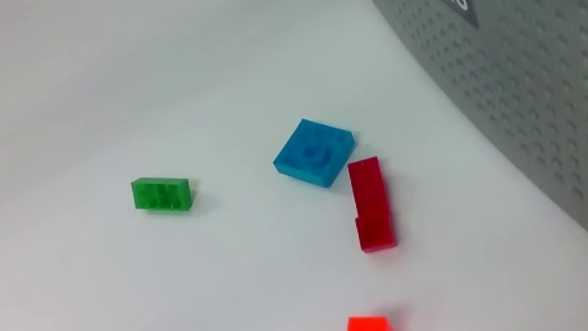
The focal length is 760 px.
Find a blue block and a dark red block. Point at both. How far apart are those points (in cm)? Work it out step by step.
Blue block: at (313, 151), depth ≈ 40.0 cm
Dark red block: at (371, 204), depth ≈ 36.7 cm
Difference across the image ≈ 3.7 cm
Depth difference = 40.0 - 36.7 = 3.3 cm
Total distance = √(difference across the image² + depth difference²) = √(3.7² + 3.3²) = 5.0 cm
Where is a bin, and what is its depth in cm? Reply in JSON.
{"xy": [544, 75], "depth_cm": 26.5}
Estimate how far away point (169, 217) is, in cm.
41.9
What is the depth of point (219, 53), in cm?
49.2
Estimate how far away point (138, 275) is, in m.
0.401
